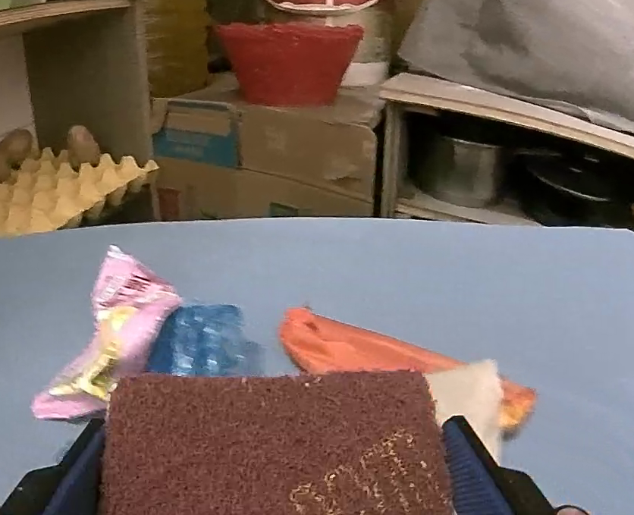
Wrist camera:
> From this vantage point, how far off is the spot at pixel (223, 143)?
66.6 cm
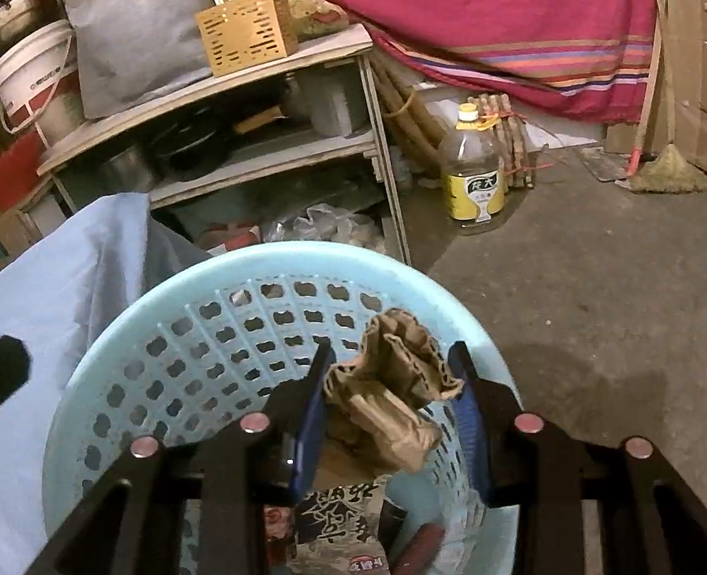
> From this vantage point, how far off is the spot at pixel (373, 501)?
25.7 cm
